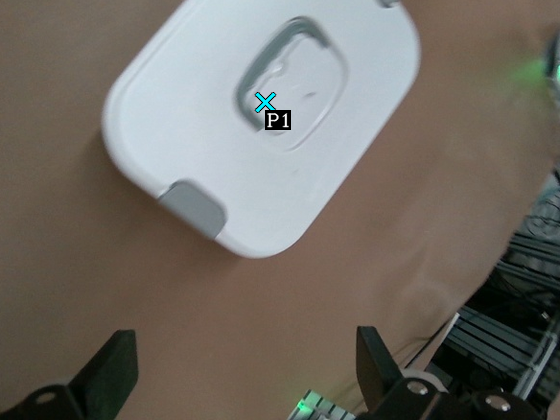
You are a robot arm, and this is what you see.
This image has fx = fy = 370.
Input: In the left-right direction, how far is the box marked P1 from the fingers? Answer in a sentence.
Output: Centering the tool tip on the box marked P1 calls for a sideways translation of 0.1 in right.
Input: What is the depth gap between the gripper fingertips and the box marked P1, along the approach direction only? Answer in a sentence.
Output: Along the tool axis, the box marked P1 sits beyond the tool tip by 8.0 in.
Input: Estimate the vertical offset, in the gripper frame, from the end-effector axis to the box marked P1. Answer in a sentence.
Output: In the wrist view, the vertical jog that puts the tool tip in line with the box marked P1 is 5.2 in up.
